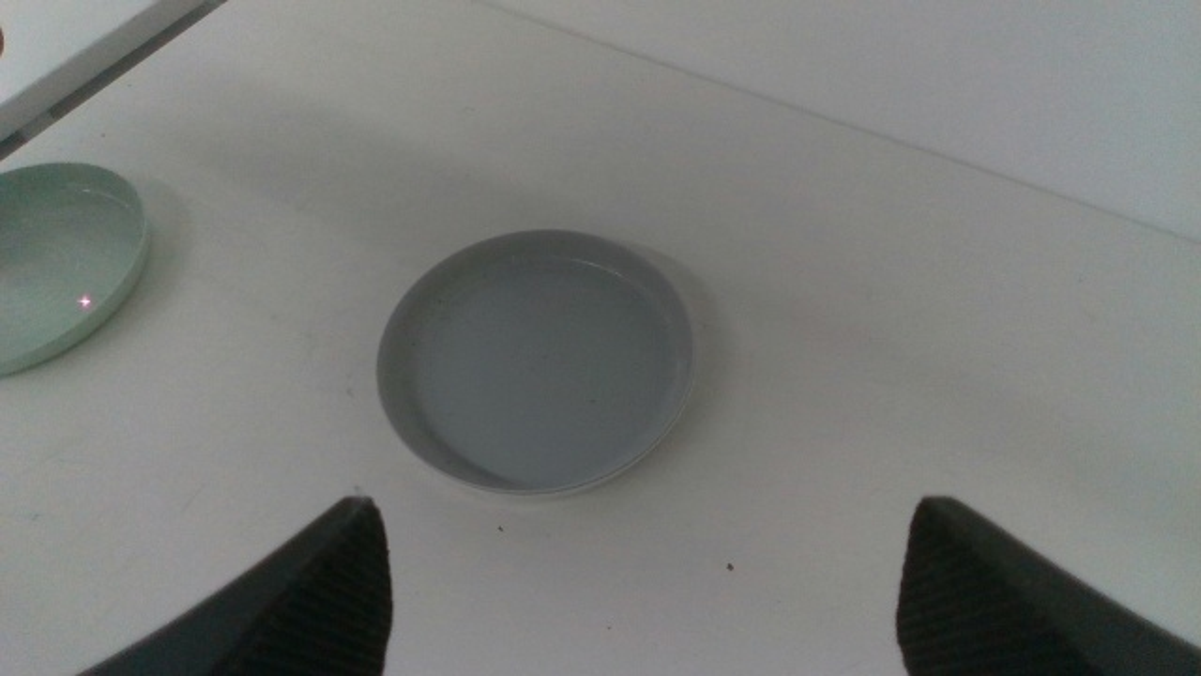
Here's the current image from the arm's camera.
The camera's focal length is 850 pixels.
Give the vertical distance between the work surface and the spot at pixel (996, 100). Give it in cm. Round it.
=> approx. 6cm
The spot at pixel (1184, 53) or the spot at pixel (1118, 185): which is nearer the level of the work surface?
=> the spot at pixel (1118, 185)
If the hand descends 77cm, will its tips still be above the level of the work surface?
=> no
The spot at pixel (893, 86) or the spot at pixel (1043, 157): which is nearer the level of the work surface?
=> the spot at pixel (1043, 157)
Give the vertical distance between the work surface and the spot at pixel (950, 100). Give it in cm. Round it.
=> approx. 5cm
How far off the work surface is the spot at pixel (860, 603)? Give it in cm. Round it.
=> approx. 0cm
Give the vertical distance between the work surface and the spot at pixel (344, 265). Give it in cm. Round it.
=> approx. 0cm
